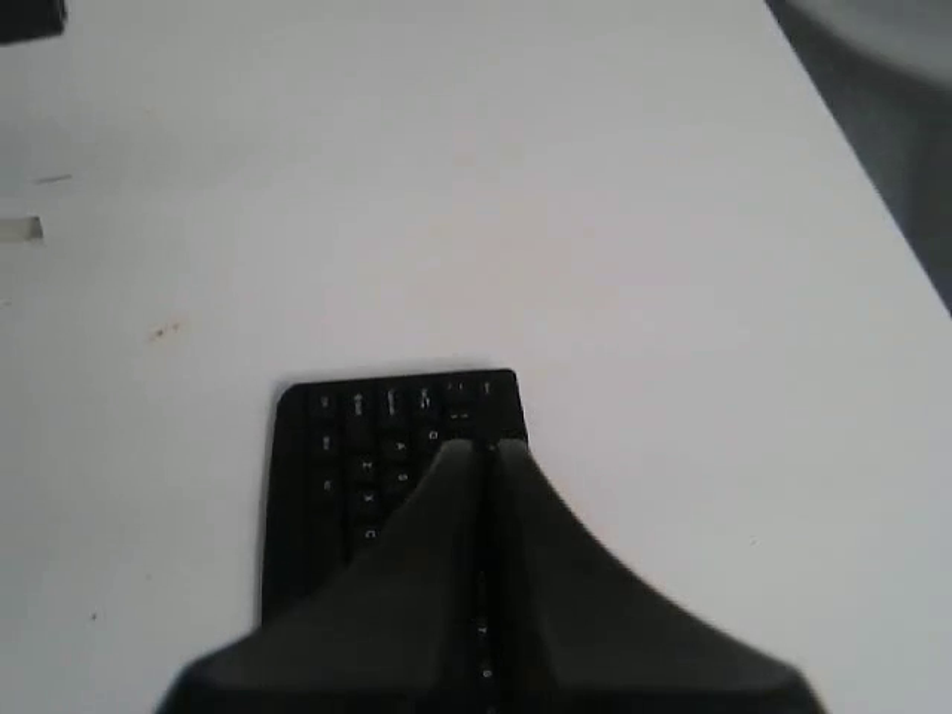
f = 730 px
Distance from the end of the fingers to the keyboard seen at column 354, row 445, please. Answer in a sentence. -> The fingertips are 11.7 inches from the keyboard seen at column 354, row 445.
